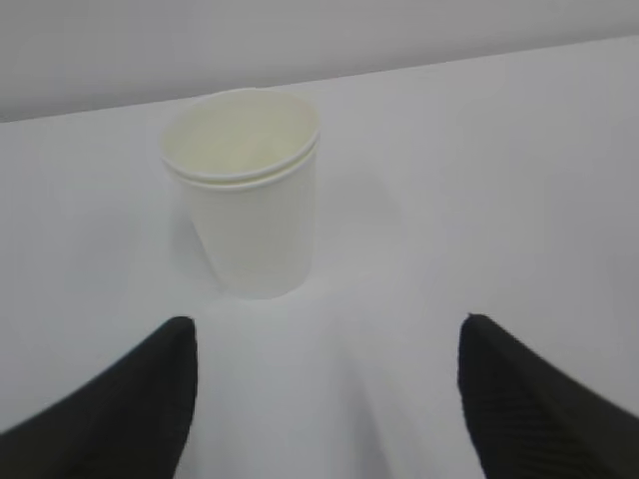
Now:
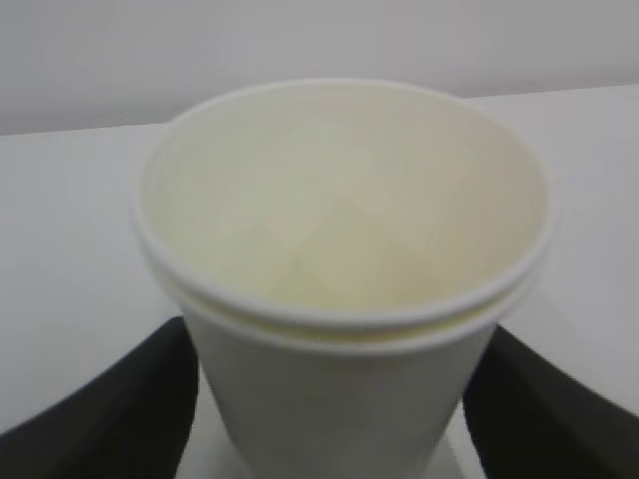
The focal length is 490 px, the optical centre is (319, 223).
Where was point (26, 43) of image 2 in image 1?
[69, 55]
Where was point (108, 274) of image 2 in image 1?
[143, 196]
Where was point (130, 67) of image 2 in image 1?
[140, 67]
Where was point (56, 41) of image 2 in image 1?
[89, 53]
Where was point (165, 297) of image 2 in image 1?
[175, 206]
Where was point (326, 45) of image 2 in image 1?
[275, 42]
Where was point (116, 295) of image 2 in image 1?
[149, 206]
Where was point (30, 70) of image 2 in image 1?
[73, 73]
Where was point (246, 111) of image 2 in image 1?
[203, 107]
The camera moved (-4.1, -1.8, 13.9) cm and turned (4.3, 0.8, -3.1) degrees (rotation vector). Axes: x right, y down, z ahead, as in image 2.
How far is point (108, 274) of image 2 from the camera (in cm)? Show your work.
In image 1: (143, 196)
Lens distortion: small
Corrected for the turn = (143, 196) rotated by (-4.3, -0.8, 3.1) degrees = (136, 223)
Disparity in y = 223 - 274 = -51 px
Pixels from centre = 223 - 223 = 0 px
Depth = (focal length * move down - pixels from centre * move ahead) / disparity = (490 * (-1.8) - 0 * 13.9) / (-51) = (-882 - 0) / (-51) = -882 / (-51) = 17.3 cm
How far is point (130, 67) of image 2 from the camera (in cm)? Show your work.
In image 1: (140, 67)
Lens distortion: small
Corrected for the turn = (140, 67) rotated by (-4.3, -0.8, 3.1) degrees = (144, 97)
Disparity in y = 97 - 67 = 30 px
Pixels from centre = 97 - 223 = -126 px
Depth = (focal length * move down - pixels from centre * move ahead) / disparity = (490 * (-1.8) - (-126) * 13.9) / 30 = (-882 - (-1751.4)) / 30 = 869.4 / 30 = 29.0 cm
